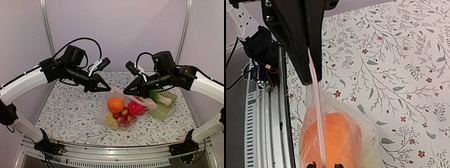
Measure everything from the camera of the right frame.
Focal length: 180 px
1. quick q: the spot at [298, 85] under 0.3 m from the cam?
no
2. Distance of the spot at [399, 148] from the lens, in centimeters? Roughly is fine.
37 cm, roughly.
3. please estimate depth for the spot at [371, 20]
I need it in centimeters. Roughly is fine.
About 62 cm from the camera.
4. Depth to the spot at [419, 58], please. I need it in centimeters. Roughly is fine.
Close to 50 cm.
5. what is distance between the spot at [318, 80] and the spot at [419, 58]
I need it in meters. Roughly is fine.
The distance is about 0.46 m.
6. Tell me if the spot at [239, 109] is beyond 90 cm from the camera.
no
